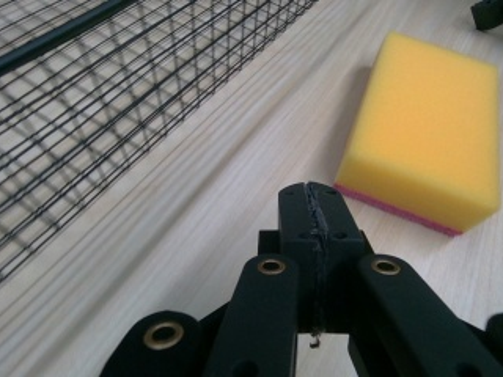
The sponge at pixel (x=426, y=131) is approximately 7 centimeters in width.
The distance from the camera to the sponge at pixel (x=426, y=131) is 17 centimeters.
